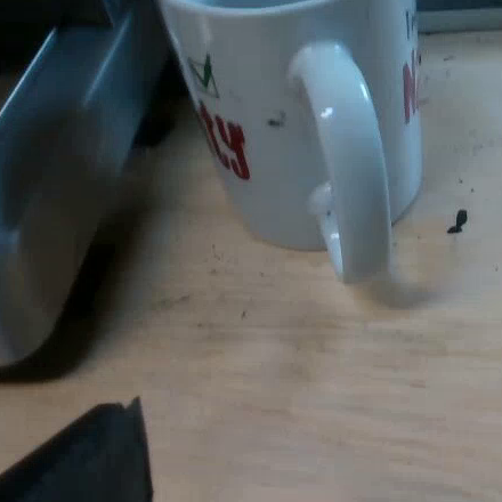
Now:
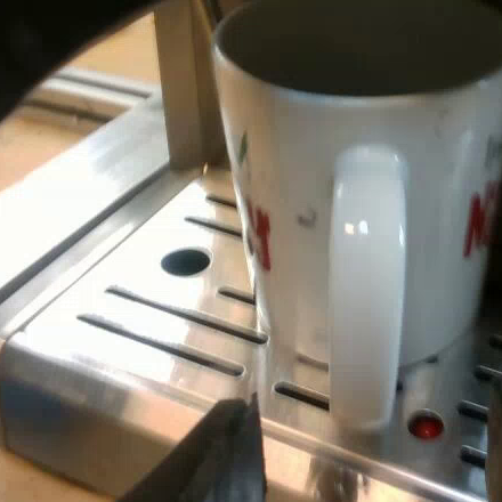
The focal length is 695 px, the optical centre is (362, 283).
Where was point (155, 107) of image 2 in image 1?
out of view
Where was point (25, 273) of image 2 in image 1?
out of view
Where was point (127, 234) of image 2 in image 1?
out of view
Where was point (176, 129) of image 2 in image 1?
out of view
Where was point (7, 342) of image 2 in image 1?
out of view
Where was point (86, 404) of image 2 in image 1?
out of view
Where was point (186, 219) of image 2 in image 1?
out of view
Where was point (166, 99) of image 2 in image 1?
out of view
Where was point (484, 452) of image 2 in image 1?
out of view
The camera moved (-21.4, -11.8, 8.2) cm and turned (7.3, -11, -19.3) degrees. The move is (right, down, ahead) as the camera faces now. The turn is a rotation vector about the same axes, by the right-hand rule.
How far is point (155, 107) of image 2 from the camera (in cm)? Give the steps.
In image 1: out of view, so can't triangulate
Depth by eye ~ 37.7 cm
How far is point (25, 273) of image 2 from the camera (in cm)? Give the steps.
In image 1: out of view, so can't triangulate
Depth by eye ~ 27.3 cm
